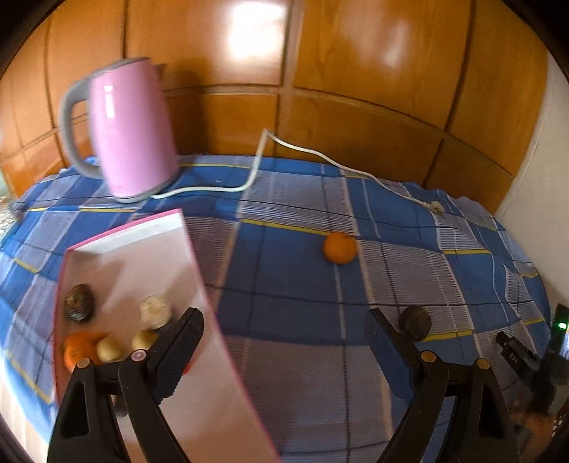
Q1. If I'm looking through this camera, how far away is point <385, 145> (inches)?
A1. Roughly 16.0 inches from the viewpoint.

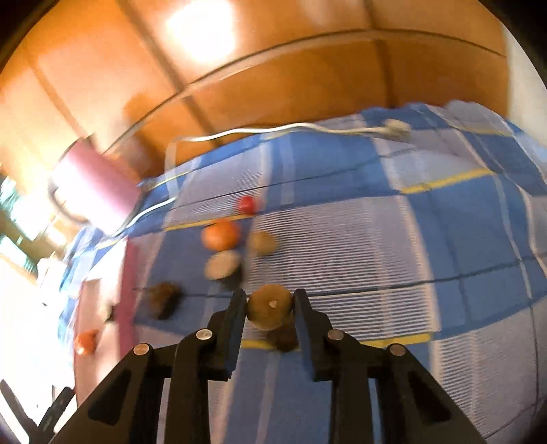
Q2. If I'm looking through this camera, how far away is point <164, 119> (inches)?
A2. Roughly 14.7 inches from the viewpoint.

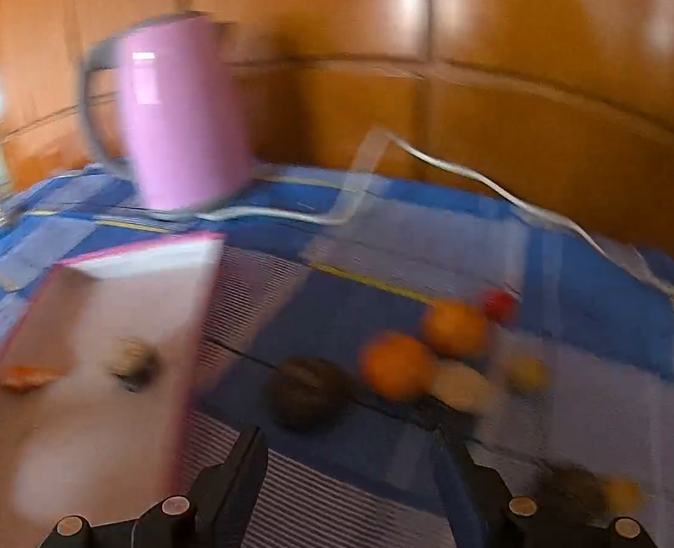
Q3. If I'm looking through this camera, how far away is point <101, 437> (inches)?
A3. Roughly 7.1 inches from the viewpoint.

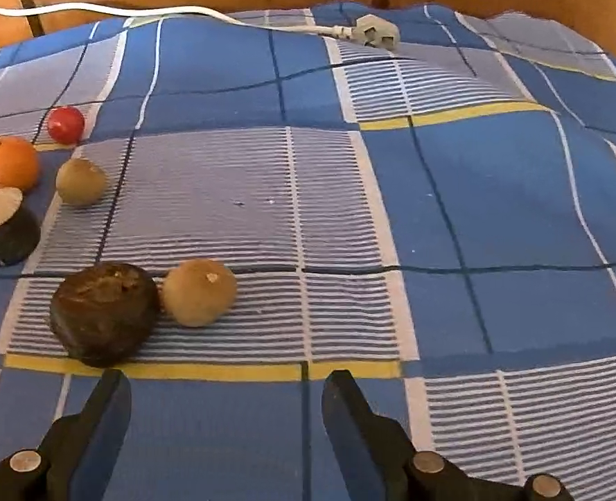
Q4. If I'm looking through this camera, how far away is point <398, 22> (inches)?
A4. Roughly 14.5 inches from the viewpoint.

